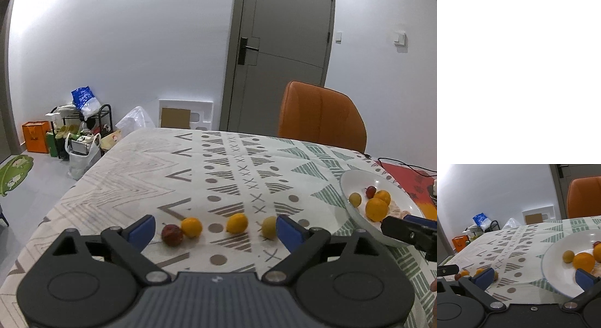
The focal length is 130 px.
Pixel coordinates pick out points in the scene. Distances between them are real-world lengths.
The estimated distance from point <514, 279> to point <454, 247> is 2855 mm.
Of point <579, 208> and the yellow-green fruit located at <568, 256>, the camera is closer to the yellow-green fruit located at <568, 256>.
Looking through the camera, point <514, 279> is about 269 mm away.
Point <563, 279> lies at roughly 213 mm from the camera.
